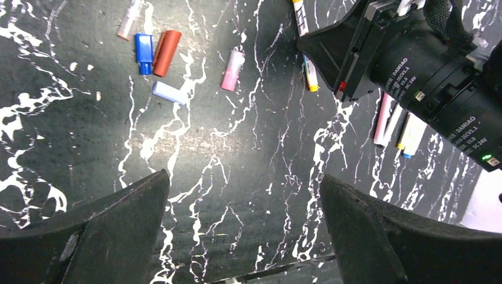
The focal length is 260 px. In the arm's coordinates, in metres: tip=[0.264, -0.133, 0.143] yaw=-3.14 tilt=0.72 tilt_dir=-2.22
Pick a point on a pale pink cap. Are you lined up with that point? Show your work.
Pale pink cap: at (235, 61)
Spot straight below the gripper: (185, 127)
Offset right in the image ≈ 0.056 m
Offset up in the image ≈ 0.062 m
Image right, in the arm's axes = (cos(yaw), sin(yaw)) = (cos(-3.14), sin(-3.14)) = (-1.000, -0.002)
Image up, in the arm's axes = (-sin(yaw), cos(yaw)) = (0.002, -1.000)
Move = offset right × image right + offset up × image up = 0.056 × (-1.000, -0.002) + 0.062 × (0.002, -1.000) = (-0.056, -0.062) m
Goal = tip + move = (0.264, -0.133) + (-0.056, -0.062) = (0.208, -0.195) m
Distance to move = √((-0.056)² + (-0.062)²) = 0.084 m
Lined up (within 0.02 m)? 0.084 ≥ 0.02, so no
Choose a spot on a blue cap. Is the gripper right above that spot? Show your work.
Blue cap: at (143, 38)
Spot straight below the gripper: (185, 127)
Offset right in the image ≈ -0.032 m
Offset up in the image ≈ 0.082 m
Image right, in the arm's axes = (cos(yaw), sin(yaw)) = (cos(-3.14), sin(-3.14)) = (-1.000, -0.002)
Image up, in the arm's axes = (-sin(yaw), cos(yaw)) = (0.002, -1.000)
Move = offset right × image right + offset up × image up = -0.032 × (-1.000, -0.002) + 0.082 × (0.002, -1.000) = (0.032, -0.082) m
Goal = tip + move = (0.264, -0.133) + (0.032, -0.082) = (0.296, -0.215) m
Distance to move = √(0.032² + (-0.082)²) = 0.088 m
Lined up (within 0.02 m)? 0.088 ≥ 0.02, so no
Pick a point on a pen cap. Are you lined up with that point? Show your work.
Pen cap: at (170, 38)
Spot straight below the gripper: (185, 127)
Offset right in the image ≈ -0.010 m
Offset up in the image ≈ 0.083 m
Image right, in the arm's axes = (cos(yaw), sin(yaw)) = (cos(-3.14), sin(-3.14)) = (-1.000, -0.002)
Image up, in the arm's axes = (-sin(yaw), cos(yaw)) = (0.002, -1.000)
Move = offset right × image right + offset up × image up = -0.010 × (-1.000, -0.002) + 0.083 × (0.002, -1.000) = (0.010, -0.083) m
Goal = tip + move = (0.264, -0.133) + (0.010, -0.083) = (0.274, -0.216) m
Distance to move = √(0.010² + (-0.083)²) = 0.084 m
Lined up (within 0.02 m)? 0.084 ≥ 0.02, so no
